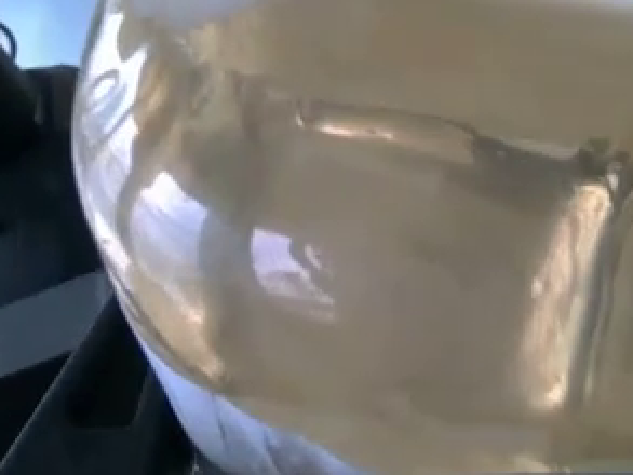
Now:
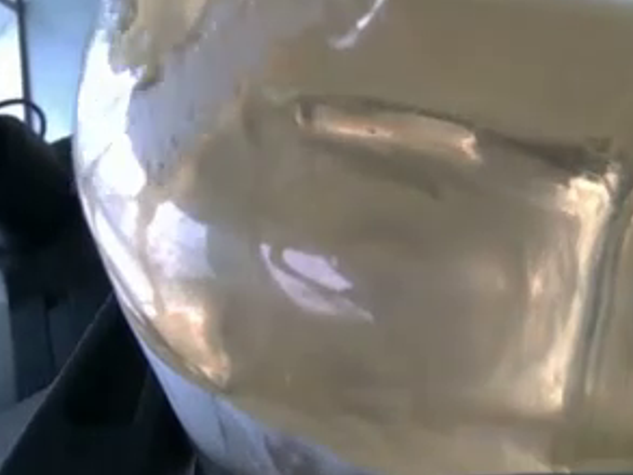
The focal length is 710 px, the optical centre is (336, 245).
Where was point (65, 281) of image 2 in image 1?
[16, 211]
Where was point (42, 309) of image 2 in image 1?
out of view
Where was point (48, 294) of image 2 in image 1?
out of view
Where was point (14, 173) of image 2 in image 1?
out of view
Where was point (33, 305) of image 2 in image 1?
out of view
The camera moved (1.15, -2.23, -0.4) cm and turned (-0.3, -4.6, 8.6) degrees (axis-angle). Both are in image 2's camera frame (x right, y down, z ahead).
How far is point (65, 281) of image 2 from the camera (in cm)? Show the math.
Same point in image 1: (16, 211)
Lens distortion: small
With the camera's turn undone = (16, 211) rotated by (0.3, 4.6, -8.6) degrees = (80, 251)
Shift in y = 251 - 281 = -30 px
Pixels from centre = 251 - 245 = 6 px
Depth = (focal length * move down - pixels from centre * move ahead) / shift = (710 * (-2.23) - 6 * (-0.4)) / (-30) = (-1583.3 - (-2.4)) / (-30) = -1580.9 / (-30) = 52.7 cm
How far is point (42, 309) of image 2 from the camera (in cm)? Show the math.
Same point in image 1: out of view, so can't triangulate
Estimated depth: about 51.3 cm
